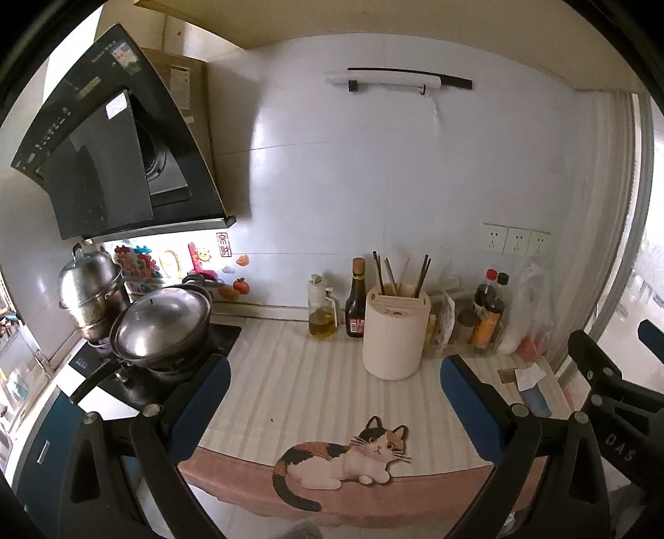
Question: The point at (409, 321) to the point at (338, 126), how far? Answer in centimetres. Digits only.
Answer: 45.5

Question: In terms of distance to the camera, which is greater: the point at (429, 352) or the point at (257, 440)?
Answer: point at (429, 352)

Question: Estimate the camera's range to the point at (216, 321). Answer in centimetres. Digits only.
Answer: 78.2

